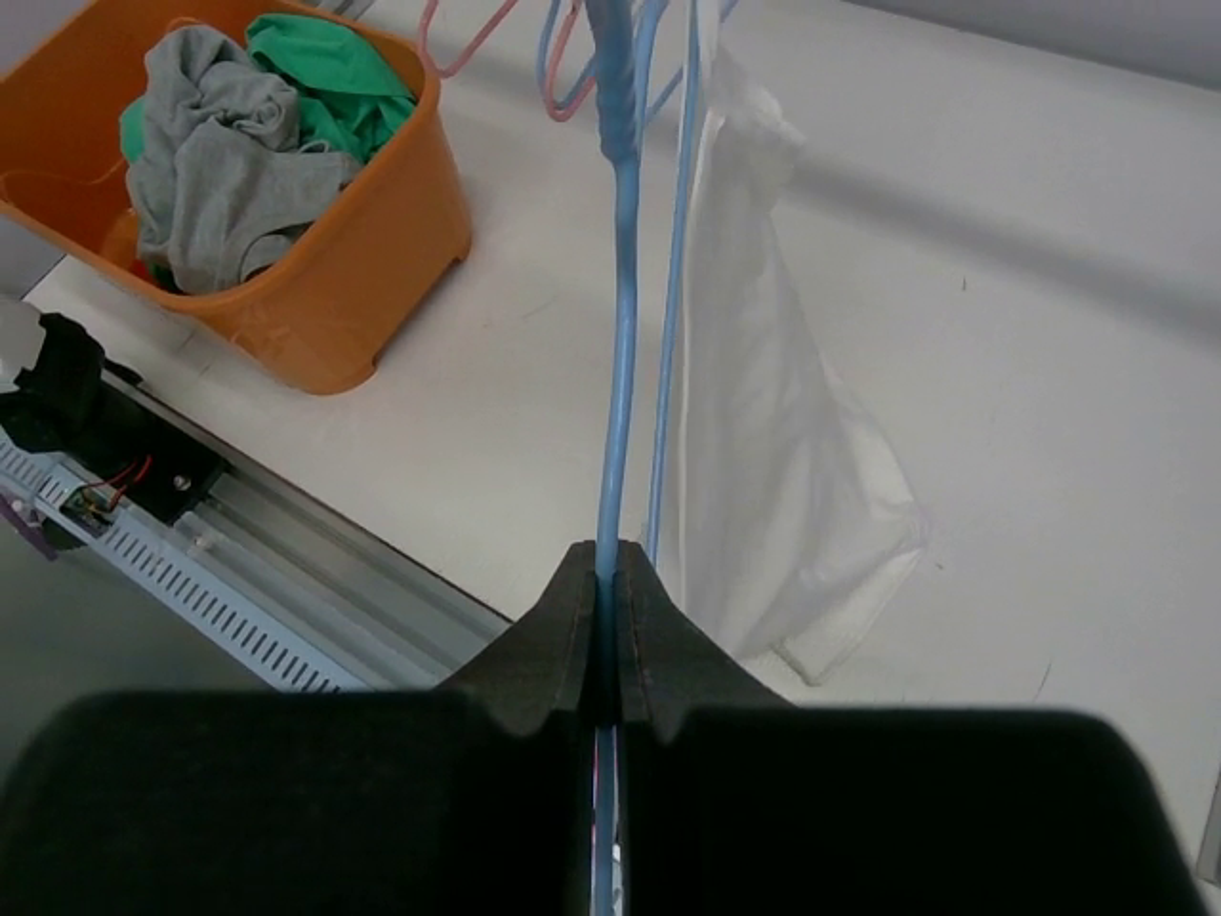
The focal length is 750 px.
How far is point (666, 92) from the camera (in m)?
0.73
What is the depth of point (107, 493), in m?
0.64
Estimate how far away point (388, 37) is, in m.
0.57
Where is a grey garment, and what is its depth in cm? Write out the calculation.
Pixel: (226, 191)
Edge pixels: (139, 235), (283, 82)
Size in the image = sqrt((283 - 139)^2 + (235 - 82)^2) = 210 px
Physical size ≈ 16.4 cm
Depth = focal length * physical size / size in the image = 750 * 16.4 / 210 = 58.6 cm
